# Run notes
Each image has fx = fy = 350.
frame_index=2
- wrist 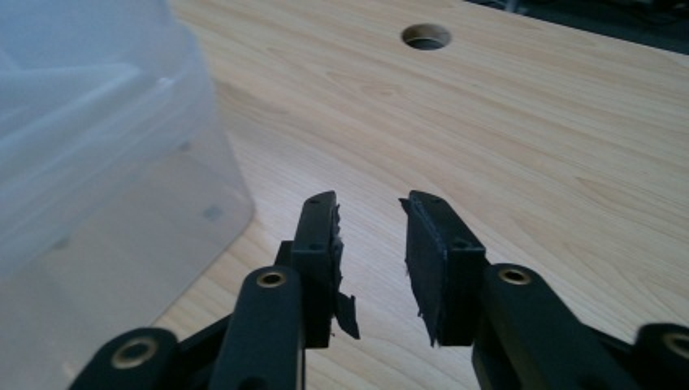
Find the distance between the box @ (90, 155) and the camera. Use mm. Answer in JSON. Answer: {"estimate_mm": 124}
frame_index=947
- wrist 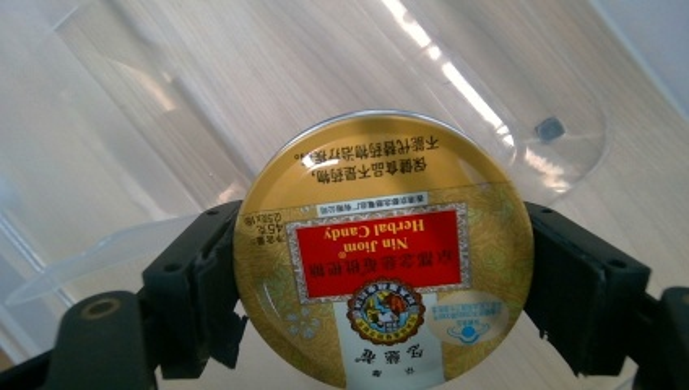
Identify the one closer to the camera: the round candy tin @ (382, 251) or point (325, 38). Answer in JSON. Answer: {"estimate": "round candy tin @ (382, 251)"}
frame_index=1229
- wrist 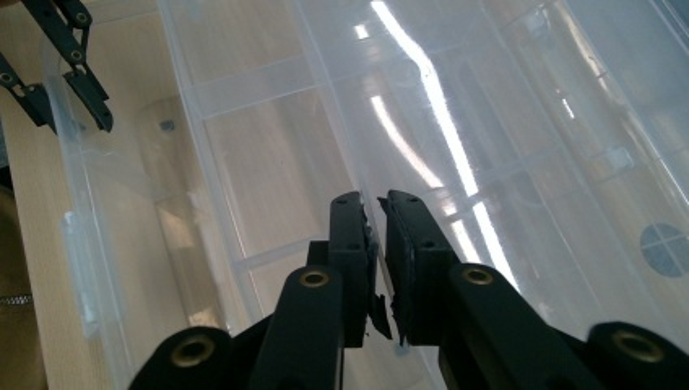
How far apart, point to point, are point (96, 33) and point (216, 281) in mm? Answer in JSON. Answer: {"estimate_mm": 270}
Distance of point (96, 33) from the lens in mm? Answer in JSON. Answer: {"estimate_mm": 339}
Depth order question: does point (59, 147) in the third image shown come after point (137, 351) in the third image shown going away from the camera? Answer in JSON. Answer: {"estimate": true}
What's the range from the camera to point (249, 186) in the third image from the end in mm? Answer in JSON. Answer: {"estimate_mm": 250}
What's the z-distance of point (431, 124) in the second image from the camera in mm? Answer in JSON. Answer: {"estimate_mm": 65}
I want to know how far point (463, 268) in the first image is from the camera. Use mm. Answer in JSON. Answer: {"estimate_mm": 73}
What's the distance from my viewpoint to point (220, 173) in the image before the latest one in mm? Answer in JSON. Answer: {"estimate_mm": 169}
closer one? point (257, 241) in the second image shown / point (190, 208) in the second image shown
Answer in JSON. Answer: {"estimate": "point (257, 241) in the second image shown"}
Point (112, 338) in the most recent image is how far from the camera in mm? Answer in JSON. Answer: {"estimate_mm": 179}
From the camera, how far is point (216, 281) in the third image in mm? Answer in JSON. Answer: {"estimate_mm": 282}
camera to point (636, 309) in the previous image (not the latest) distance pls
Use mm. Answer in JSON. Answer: {"estimate_mm": 61}
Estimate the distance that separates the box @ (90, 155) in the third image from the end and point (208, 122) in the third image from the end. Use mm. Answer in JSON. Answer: {"estimate_mm": 51}
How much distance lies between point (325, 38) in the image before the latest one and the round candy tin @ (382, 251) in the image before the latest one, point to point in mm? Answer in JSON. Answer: {"estimate_mm": 129}
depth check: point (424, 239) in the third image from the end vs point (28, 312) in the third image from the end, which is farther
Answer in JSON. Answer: {"estimate": "point (28, 312) in the third image from the end"}
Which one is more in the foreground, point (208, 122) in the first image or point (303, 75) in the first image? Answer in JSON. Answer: {"estimate": "point (208, 122) in the first image"}
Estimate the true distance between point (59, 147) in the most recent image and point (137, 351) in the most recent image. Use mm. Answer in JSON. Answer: {"estimate_mm": 218}
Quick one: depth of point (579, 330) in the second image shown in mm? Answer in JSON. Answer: {"estimate_mm": 66}
